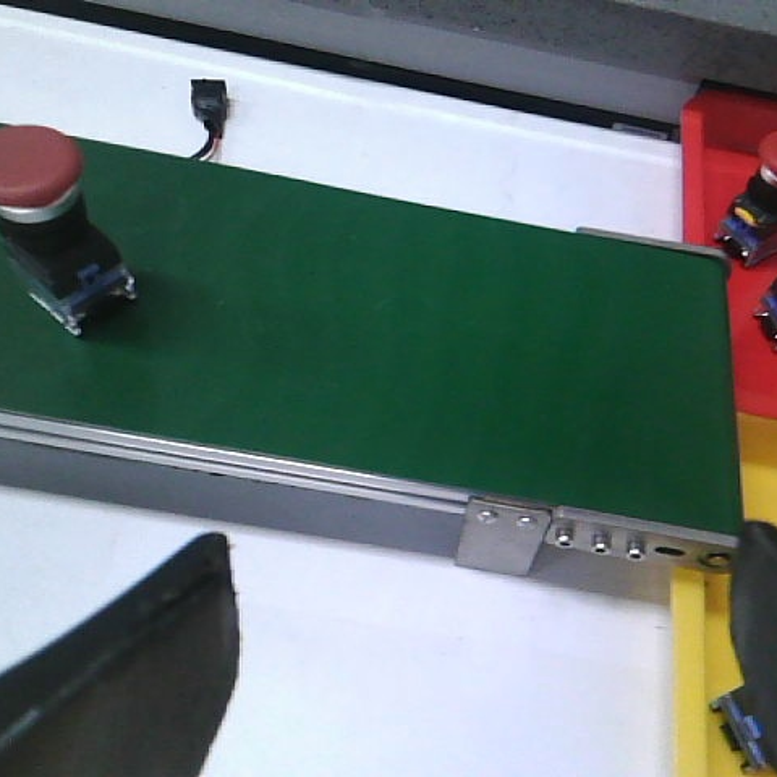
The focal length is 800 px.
- If the photo were flipped vertically, which side would the red button at x=20, y=165 be on, right or left?
- left
- If I rotate the picture 90 degrees clockwise, is the gripper above or below the red button at x=20, y=165?
- below
